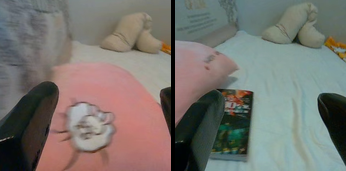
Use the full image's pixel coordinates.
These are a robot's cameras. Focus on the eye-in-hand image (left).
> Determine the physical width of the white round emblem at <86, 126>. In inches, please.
Somewhere near 2.8in.
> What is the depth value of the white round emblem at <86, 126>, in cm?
The white round emblem at <86, 126> sits about 23.4cm away.
